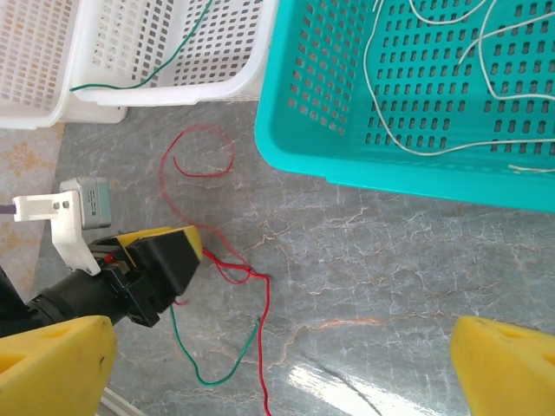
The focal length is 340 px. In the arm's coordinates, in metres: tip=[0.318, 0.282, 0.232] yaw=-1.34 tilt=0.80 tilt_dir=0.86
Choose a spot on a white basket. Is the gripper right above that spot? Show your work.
White basket: at (132, 36)
Where the gripper would land: (418, 286)
Offset right in the image ≈ -0.298 m
Offset up in the image ≈ 0.292 m
Image right, in the arm's axes = (cos(yaw), sin(yaw)) = (cos(-1.34), sin(-1.34)) = (0.229, -0.973)
Image up, in the arm's axes = (-sin(yaw), cos(yaw)) = (0.973, 0.229)
Move = offset right × image right + offset up × image up = -0.298 × (0.229, -0.973) + 0.292 × (0.973, 0.229) = (0.216, 0.357) m
Target = tip + move = (0.318, 0.282) + (0.216, 0.357) = (0.534, 0.639) m
Distance to move = √(0.216² + 0.357²) = 0.417 m
Lined up (within 0.02 m)? 0.417 ≥ 0.02, so no
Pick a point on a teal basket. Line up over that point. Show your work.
Teal basket: at (318, 127)
Where the gripper would land: (418, 286)
Offset right in the image ≈ -0.059 m
Offset up in the image ≈ 0.128 m
Image right, in the arm's axes = (cos(yaw), sin(yaw)) = (cos(-1.34), sin(-1.34)) = (0.229, -0.973)
Image up, in the arm's axes = (-sin(yaw), cos(yaw)) = (0.973, 0.229)
Move = offset right × image right + offset up × image up = -0.059 × (0.229, -0.973) + 0.128 × (0.973, 0.229) = (0.111, 0.087) m
Target = tip + move = (0.318, 0.282) + (0.111, 0.087) = (0.429, 0.369) m
Distance to move = √(0.111² + 0.087²) = 0.141 m
Lined up already (within 0.02 m)? 0.141 ≥ 0.02, so no
